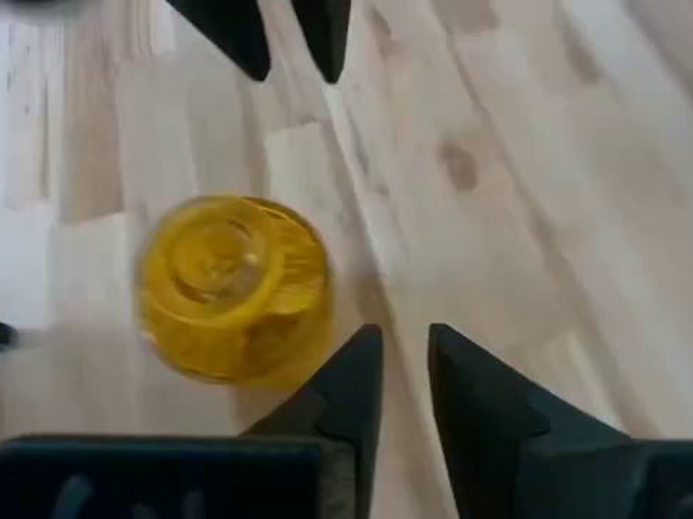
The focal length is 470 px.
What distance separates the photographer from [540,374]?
0.225 metres

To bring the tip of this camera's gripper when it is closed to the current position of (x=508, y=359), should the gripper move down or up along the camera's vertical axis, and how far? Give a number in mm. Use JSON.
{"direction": "down", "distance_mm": 30}

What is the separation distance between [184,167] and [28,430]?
0.525ft

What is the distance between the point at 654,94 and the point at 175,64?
0.315m

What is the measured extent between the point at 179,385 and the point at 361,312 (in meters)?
0.098

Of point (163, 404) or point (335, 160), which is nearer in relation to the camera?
point (163, 404)

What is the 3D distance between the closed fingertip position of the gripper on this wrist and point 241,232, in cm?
8.4

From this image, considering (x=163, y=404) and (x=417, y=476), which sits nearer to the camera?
(x=417, y=476)

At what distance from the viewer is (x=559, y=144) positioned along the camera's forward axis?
0.277m

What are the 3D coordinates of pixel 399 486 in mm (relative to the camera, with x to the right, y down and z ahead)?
(24, 104, 210)

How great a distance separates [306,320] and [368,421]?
0.098 metres

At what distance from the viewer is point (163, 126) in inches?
11.86

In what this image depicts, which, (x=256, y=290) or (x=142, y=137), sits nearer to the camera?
(x=256, y=290)

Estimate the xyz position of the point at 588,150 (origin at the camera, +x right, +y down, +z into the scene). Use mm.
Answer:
(145, -66, 274)

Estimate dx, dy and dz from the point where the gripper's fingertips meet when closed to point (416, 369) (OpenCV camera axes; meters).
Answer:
(0.020, 0.035, 0.122)

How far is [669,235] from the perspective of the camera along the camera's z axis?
24.9 centimetres

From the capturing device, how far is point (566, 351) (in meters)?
0.229

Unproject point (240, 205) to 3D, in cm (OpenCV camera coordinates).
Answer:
(-3.8, -2.0, 17.2)

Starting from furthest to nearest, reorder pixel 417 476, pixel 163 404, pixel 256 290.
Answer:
pixel 163 404, pixel 417 476, pixel 256 290

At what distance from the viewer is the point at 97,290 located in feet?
0.851

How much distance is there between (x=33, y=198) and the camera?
28.6 cm

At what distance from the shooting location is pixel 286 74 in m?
0.312

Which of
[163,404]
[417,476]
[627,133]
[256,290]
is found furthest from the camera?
[627,133]

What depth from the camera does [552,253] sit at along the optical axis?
0.820ft

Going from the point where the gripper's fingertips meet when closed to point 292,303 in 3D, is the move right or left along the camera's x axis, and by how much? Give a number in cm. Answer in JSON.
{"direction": "left", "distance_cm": 3.3}

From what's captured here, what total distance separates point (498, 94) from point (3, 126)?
31.9cm

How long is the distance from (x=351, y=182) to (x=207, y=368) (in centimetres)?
15.0
